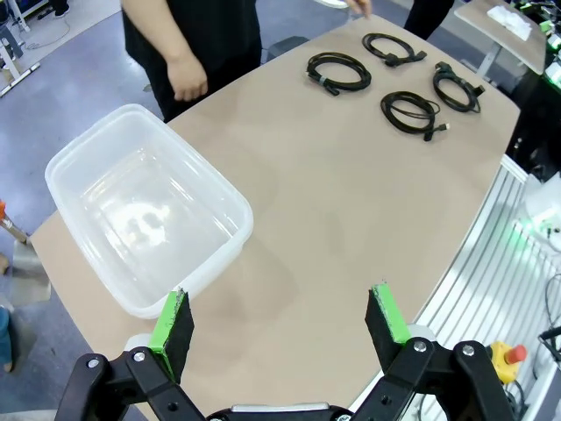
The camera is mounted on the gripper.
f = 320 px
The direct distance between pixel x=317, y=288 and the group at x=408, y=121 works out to 44.7cm.
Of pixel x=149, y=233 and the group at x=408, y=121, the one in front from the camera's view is pixel x=149, y=233.
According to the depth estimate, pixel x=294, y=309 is 46.5cm from the camera.
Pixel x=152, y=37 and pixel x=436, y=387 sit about 70.6cm from each other.
